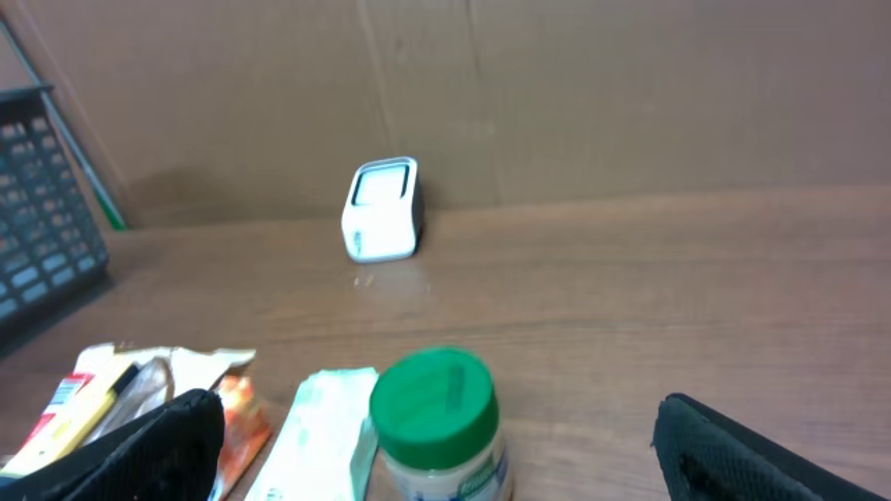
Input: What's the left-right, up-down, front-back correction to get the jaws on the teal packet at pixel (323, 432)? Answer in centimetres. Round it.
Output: The teal packet at pixel (323, 432) is 8cm to the left, 16cm down and 15cm forward.
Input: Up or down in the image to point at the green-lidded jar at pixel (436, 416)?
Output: Camera frame says down.
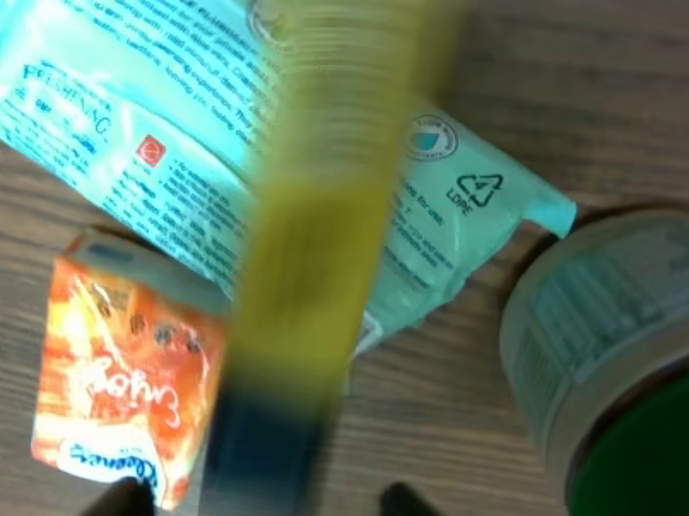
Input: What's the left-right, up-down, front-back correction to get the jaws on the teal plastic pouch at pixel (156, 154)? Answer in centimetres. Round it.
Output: The teal plastic pouch at pixel (156, 154) is 2cm to the left, 5cm up and 5cm forward.
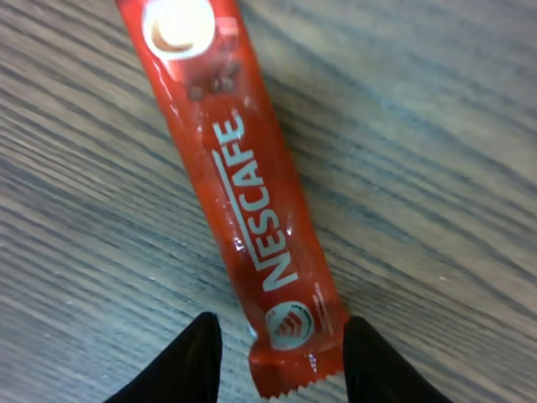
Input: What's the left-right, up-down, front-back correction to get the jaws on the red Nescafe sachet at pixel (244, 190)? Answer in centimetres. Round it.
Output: The red Nescafe sachet at pixel (244, 190) is 1cm to the left, 3cm up and 1cm forward.
